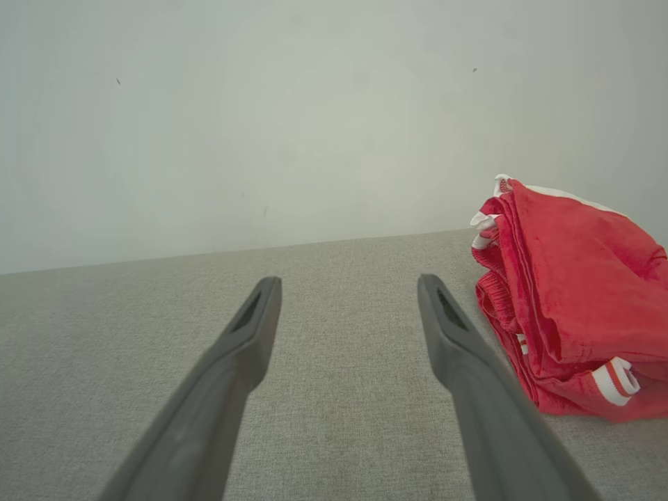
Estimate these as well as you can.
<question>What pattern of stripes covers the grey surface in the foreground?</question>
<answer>No stripes; it's plain grey.</answer>
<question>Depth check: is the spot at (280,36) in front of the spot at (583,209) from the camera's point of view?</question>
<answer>No</answer>
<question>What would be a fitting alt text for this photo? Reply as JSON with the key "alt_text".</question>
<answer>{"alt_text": "Folded red and white fabric on a grey surface, with two gripper fingers in the foreground"}</answer>
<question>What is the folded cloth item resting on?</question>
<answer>The folded cloth item is resting on a grey, fabric-like surface.</answer>
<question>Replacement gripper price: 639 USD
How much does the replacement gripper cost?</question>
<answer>The replacement gripper costs 639 USD.</answer>
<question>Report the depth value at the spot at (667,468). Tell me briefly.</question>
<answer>Maybe 6.4 in.</answer>
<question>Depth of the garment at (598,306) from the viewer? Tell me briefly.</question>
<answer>It's roughly 7.6 in from the lens.</answer>
